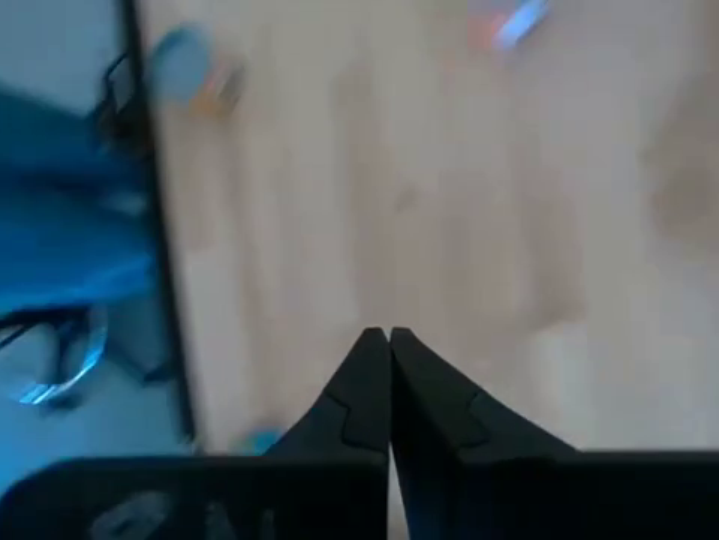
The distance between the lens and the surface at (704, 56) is 34 centimetres.
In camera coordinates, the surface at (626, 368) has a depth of 37 centimetres.
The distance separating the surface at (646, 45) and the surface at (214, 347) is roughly 46 centimetres.
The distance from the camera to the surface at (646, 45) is 35 centimetres.
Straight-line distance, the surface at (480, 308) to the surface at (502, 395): 7 centimetres.
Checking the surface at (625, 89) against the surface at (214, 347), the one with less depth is the surface at (625, 89).
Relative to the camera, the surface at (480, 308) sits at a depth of 41 centimetres.
